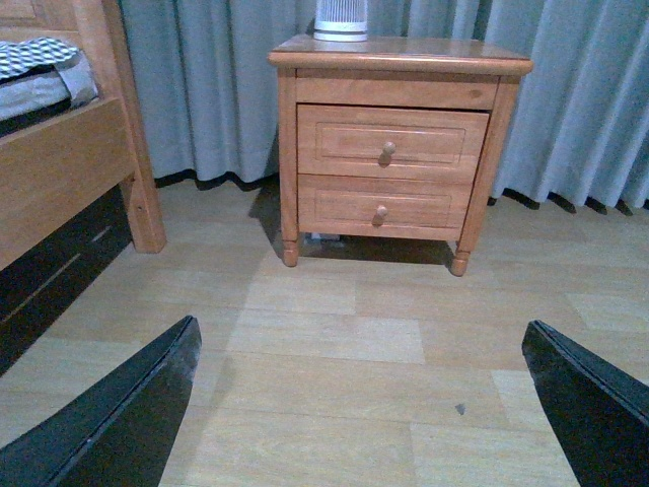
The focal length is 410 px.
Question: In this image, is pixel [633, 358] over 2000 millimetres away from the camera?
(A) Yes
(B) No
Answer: (B) No

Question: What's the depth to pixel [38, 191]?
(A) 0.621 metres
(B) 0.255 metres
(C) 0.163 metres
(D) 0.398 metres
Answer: (A) 0.621 metres

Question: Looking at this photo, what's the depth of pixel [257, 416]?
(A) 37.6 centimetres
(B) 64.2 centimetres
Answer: (B) 64.2 centimetres

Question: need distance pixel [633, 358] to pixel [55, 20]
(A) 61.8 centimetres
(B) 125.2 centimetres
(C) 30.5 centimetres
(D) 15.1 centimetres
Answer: (B) 125.2 centimetres

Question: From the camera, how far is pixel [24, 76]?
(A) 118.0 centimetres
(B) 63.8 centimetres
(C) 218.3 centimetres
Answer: (B) 63.8 centimetres

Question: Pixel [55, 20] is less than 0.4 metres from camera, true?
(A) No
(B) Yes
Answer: (A) No

